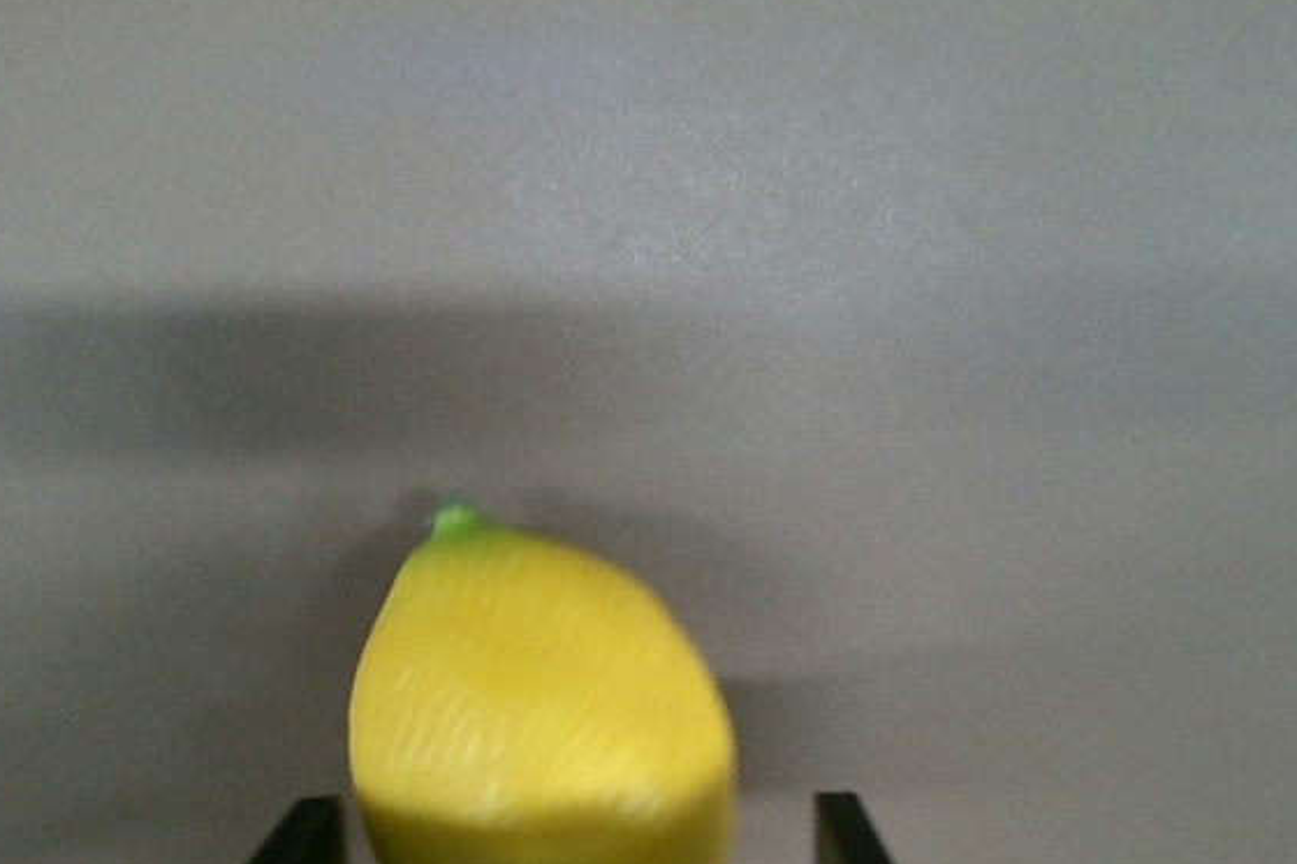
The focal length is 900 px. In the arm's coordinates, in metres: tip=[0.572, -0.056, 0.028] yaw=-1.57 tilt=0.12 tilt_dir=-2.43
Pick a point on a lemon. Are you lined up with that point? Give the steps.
Lemon: at (545, 763)
Going straight down, the gripper lands at: (581, 816)
Error right in the picture ≈ -0.005 m
Error up in the picture ≈ 0.028 m
Picture right, in the arm's axes = (cos(yaw), sin(yaw)) = (cos(-1.57), sin(-1.57)) = (0.001, -1.000)
Picture up, in the arm's axes = (-sin(yaw), cos(yaw)) = (1.000, 0.001)
Move = error right · picture right + error up · picture up = -0.005 · (0.001, -1.000) + 0.028 · (1.000, 0.001) = (0.028, 0.005) m
Target = tip + move = (0.572, -0.056) + (0.028, 0.005) = (0.600, -0.051) m
Length of the move = √(0.028² + 0.005²) = 0.028 m
Lined up (within 0.02 m)? 0.028 ≥ 0.02, so no
